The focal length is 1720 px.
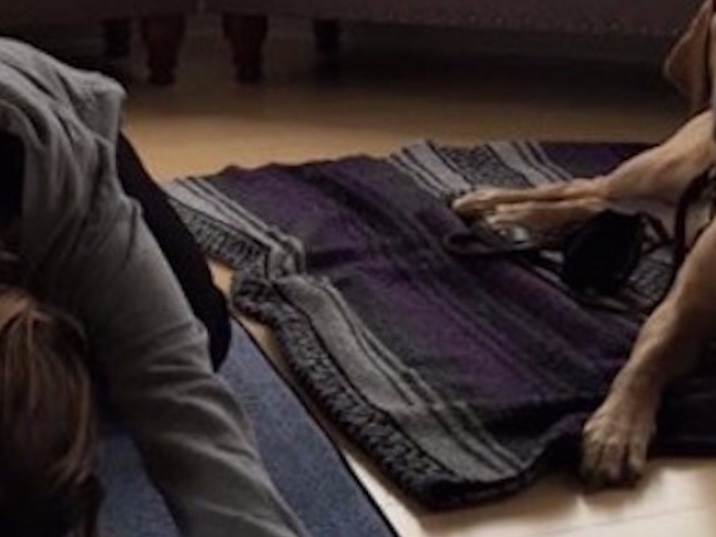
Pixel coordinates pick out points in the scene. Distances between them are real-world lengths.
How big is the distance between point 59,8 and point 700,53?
5.25 feet

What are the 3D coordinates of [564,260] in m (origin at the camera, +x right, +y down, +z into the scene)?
(0.27, -0.01, 2.29)

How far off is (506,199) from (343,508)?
3.14 ft

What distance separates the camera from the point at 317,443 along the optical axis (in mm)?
1784

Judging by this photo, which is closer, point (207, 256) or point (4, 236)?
point (4, 236)

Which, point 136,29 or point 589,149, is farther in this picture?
point 136,29

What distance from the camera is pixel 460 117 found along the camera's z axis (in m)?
3.25

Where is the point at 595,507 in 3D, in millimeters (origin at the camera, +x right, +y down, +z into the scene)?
(231, 233, 1689)

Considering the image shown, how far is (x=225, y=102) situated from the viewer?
11.0 ft

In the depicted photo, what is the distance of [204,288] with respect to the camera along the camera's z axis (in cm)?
176

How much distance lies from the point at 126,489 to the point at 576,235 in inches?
34.8

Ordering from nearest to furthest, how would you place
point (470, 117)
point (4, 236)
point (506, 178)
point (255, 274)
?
point (4, 236)
point (255, 274)
point (506, 178)
point (470, 117)

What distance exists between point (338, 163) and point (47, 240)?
1609 millimetres

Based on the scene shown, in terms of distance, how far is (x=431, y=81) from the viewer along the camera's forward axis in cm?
355

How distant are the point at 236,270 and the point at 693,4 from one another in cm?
117

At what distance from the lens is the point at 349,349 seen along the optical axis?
6.62 ft

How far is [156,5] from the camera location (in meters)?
3.36

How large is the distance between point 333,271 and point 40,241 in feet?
3.68

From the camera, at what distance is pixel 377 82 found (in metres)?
3.53

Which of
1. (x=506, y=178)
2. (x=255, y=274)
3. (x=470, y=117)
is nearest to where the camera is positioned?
(x=255, y=274)

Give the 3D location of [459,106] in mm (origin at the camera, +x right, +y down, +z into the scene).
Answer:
(195, -313, 3336)

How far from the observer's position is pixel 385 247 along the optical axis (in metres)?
2.39
